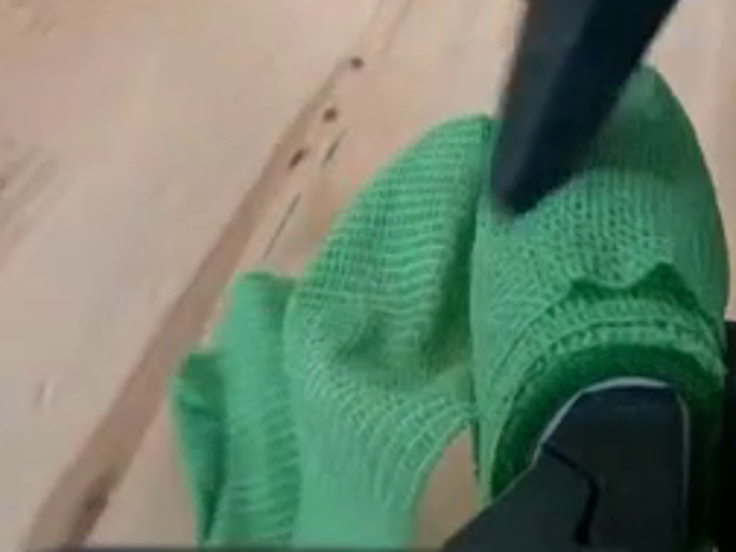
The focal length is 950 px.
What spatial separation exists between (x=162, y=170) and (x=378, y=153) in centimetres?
6.1

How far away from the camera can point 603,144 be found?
12.3cm

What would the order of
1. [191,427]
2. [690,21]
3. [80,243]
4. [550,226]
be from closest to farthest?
[550,226], [191,427], [80,243], [690,21]

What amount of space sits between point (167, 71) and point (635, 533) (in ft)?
0.83

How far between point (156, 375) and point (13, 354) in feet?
0.10

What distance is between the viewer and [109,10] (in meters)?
0.30

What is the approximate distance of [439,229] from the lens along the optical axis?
0.14 metres

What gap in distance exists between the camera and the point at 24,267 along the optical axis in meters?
0.24

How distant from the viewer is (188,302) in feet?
0.82

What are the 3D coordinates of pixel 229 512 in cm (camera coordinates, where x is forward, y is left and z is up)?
(19.9, 2.5, -4.6)

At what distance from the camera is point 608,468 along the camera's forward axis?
0.227 feet

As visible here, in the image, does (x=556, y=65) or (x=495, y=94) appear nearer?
(x=556, y=65)

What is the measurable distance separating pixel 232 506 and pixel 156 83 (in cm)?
13.7

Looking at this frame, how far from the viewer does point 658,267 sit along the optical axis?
10.3 cm

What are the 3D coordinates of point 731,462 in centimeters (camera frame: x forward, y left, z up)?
(7.9, -3.1, -1.6)

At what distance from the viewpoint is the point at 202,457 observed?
0.690ft

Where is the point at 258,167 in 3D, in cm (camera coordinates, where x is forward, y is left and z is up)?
(27.7, 2.9, 3.1)

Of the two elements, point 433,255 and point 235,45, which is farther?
point 235,45

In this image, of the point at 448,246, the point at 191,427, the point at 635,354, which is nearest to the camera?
the point at 635,354

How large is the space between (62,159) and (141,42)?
2.00 inches

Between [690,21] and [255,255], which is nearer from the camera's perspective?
[255,255]

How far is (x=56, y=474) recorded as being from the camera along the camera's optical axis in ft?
0.72
